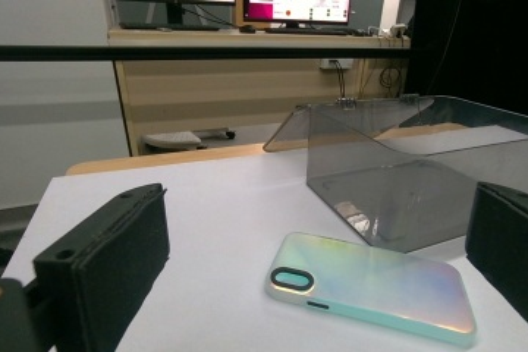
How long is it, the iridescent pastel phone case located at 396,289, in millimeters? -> 147mm
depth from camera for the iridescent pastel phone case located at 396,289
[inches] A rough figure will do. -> 9in
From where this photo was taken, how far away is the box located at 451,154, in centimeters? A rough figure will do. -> 25cm
